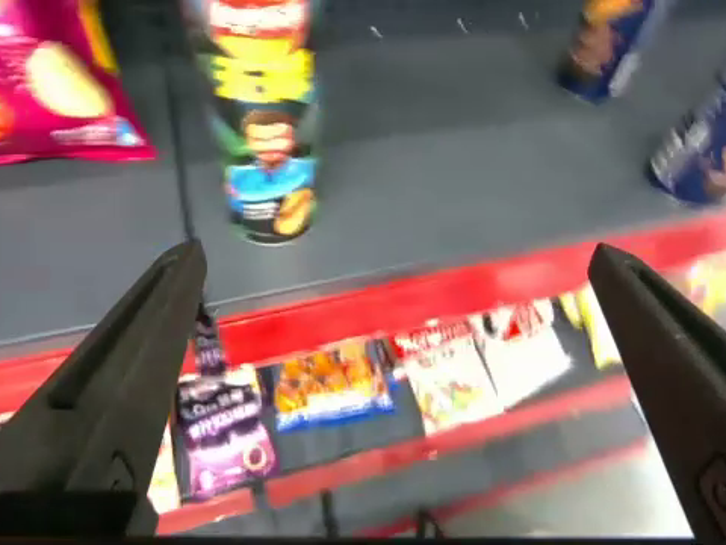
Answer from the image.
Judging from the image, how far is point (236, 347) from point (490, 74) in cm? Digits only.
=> 36.3
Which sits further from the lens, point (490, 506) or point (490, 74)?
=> point (490, 506)
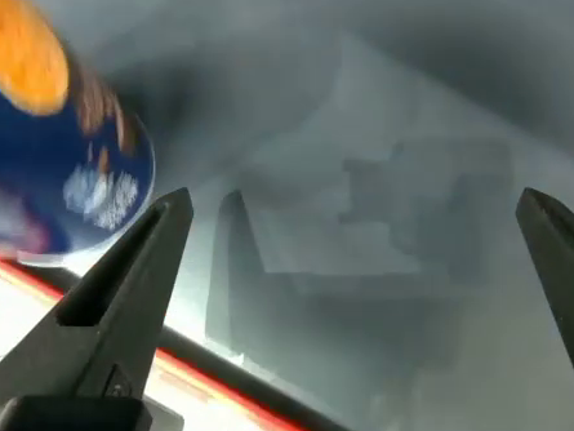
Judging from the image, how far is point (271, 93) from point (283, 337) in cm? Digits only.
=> 9.8
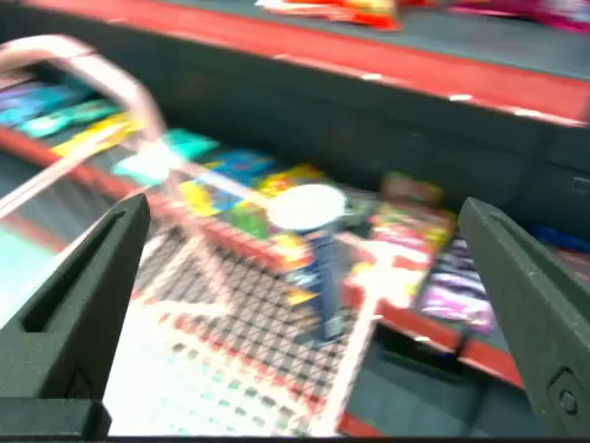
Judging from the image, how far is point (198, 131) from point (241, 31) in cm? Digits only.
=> 58.6
